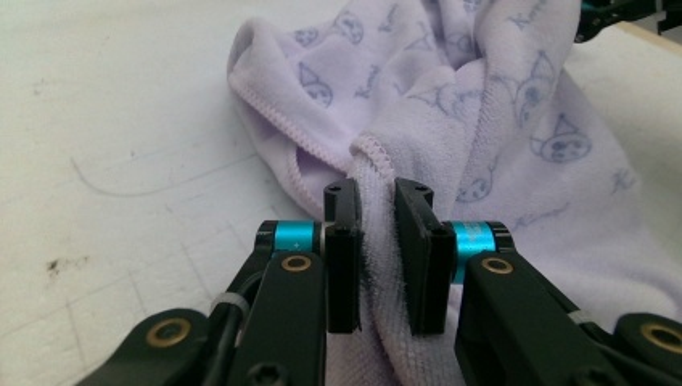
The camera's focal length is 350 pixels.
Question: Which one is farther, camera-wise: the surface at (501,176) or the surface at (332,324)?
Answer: surface at (501,176)

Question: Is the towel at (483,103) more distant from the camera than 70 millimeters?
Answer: Yes

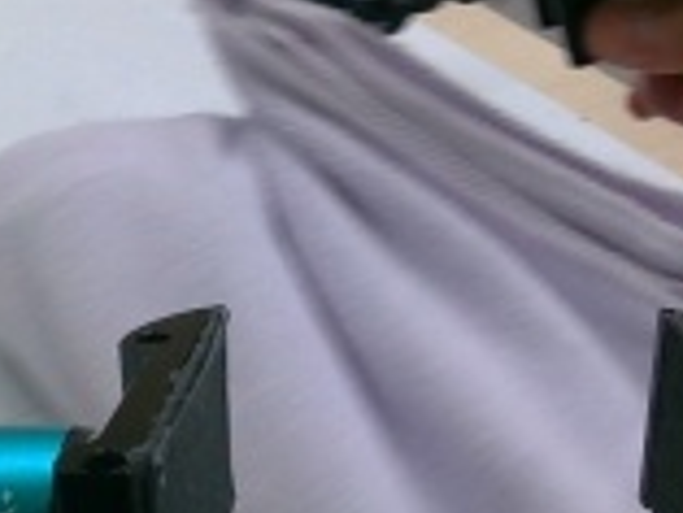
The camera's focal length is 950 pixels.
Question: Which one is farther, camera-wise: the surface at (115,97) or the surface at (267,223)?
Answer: surface at (115,97)

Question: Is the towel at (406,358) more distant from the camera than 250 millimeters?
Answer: No

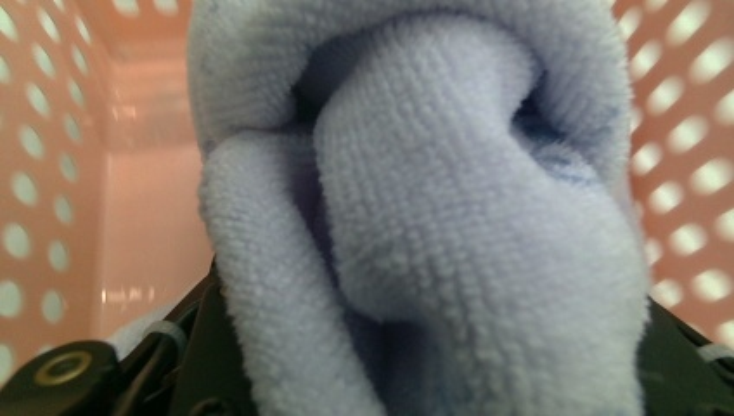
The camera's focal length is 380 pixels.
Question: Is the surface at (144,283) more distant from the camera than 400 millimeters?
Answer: No

